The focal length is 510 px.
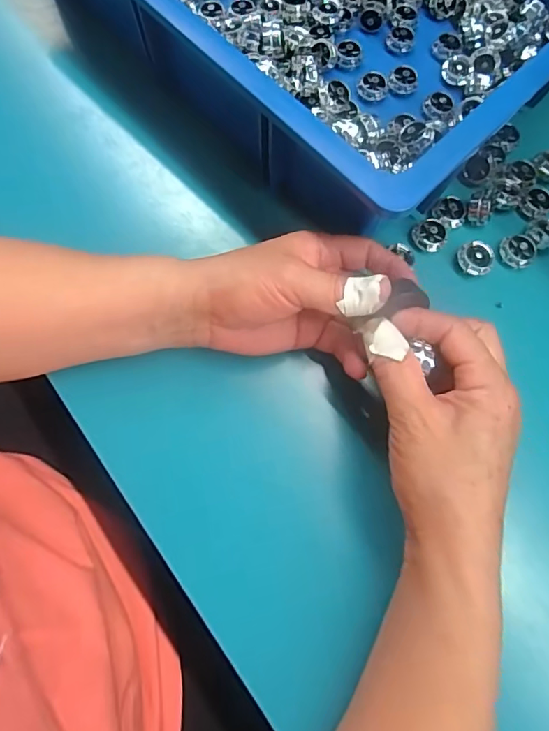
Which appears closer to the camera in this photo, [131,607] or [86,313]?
[86,313]

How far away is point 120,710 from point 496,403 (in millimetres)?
297

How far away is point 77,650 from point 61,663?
0.01 metres

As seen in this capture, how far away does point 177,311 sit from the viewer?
0.957 ft

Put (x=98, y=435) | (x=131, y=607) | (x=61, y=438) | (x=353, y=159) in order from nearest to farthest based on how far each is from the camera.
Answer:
(x=353, y=159) → (x=98, y=435) → (x=131, y=607) → (x=61, y=438)

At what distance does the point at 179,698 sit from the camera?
45.6 cm

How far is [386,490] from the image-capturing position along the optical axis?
328 mm

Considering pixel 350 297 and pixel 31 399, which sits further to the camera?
pixel 31 399

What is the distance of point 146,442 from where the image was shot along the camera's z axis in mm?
341

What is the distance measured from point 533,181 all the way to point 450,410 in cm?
23.1

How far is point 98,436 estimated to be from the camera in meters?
0.34

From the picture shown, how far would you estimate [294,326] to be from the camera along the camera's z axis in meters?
0.32

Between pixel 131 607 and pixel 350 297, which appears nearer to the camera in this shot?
pixel 350 297

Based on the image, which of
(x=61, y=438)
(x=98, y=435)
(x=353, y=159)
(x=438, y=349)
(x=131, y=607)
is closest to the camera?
(x=353, y=159)

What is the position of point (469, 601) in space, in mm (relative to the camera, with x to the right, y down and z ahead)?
(86, 97, 255)

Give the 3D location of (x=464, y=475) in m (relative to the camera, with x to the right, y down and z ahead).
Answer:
(0.088, 0.045, 0.251)

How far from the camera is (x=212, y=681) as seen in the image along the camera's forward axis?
46.3 centimetres

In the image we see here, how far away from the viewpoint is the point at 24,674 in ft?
0.92

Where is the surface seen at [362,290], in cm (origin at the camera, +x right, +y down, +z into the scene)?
(4.8, -4.5, 27.4)

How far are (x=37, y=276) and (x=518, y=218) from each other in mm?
342

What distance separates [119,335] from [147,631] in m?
0.25

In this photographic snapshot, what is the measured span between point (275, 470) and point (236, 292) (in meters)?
0.12

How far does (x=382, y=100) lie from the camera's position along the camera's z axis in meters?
0.38
